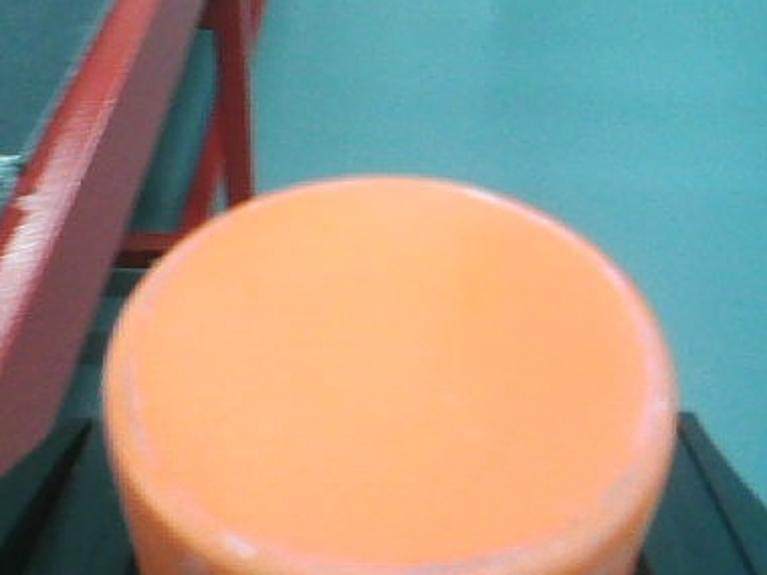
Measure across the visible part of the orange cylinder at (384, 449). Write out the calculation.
True span: about 4.6 cm
Opposite edges: (110, 449), (673, 449)
Span in the image = 673 - 110 = 563 px
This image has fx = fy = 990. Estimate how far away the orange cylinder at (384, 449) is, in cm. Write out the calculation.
Distance = focal length * true span / span in the image = 990 * 4.6 / 563 = 8.1 cm
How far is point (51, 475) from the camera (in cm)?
10.3
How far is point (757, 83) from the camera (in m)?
2.11
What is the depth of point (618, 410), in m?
0.08
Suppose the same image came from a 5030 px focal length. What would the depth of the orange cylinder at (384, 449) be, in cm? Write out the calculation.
Distance = focal length * true span / span in the image = 5030 * 4.6 / 563 = 41.1 cm
